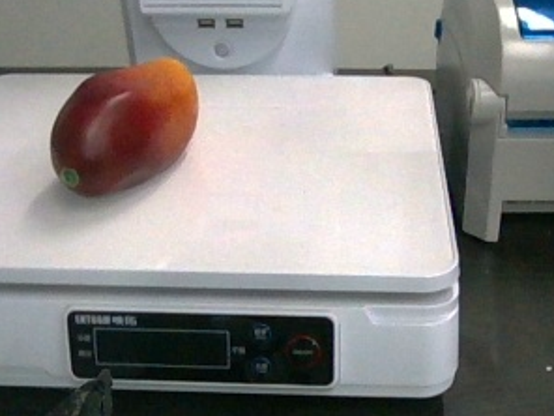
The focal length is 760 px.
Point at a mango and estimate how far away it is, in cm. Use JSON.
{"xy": [126, 124], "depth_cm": 40.4}
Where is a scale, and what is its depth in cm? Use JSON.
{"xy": [283, 265], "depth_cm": 36.5}
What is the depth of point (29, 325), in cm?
37.7
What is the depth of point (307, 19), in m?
0.646
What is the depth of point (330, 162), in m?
0.469
